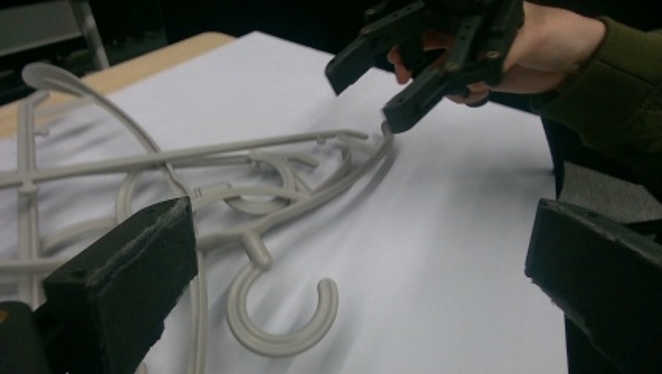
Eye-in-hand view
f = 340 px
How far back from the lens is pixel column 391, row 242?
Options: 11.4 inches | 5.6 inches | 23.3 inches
11.4 inches
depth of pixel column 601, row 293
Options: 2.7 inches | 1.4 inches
2.7 inches
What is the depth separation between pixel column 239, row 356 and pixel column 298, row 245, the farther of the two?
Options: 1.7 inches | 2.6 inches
2.6 inches
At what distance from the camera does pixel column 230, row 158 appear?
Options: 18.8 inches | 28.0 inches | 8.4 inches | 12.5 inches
12.5 inches
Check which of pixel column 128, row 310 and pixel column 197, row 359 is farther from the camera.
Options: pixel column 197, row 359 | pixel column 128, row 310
pixel column 197, row 359
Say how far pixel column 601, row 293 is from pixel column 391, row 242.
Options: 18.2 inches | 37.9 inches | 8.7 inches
8.7 inches
